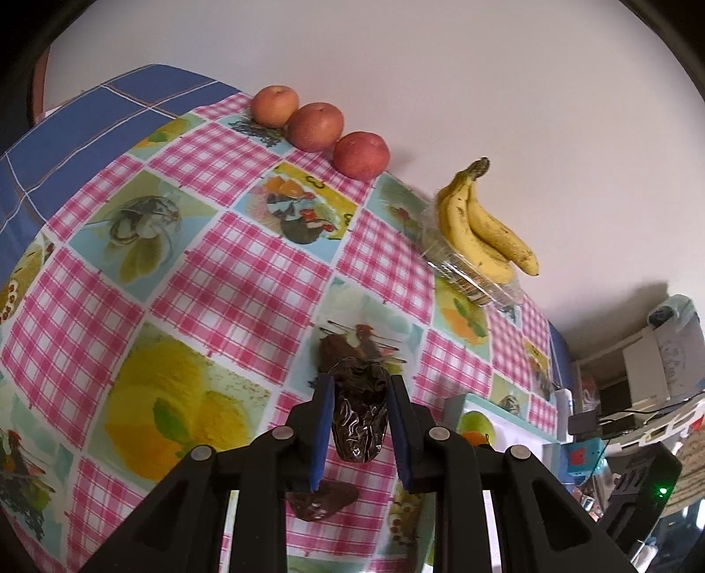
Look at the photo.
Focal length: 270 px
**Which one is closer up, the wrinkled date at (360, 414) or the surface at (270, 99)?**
wrinkled date at (360, 414)

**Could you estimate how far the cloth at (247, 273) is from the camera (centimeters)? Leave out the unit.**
21.7

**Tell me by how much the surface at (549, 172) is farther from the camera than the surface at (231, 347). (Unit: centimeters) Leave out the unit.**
13.0

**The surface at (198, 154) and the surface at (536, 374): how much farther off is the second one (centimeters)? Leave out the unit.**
16.5

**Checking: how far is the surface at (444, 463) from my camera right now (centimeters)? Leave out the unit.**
6.3

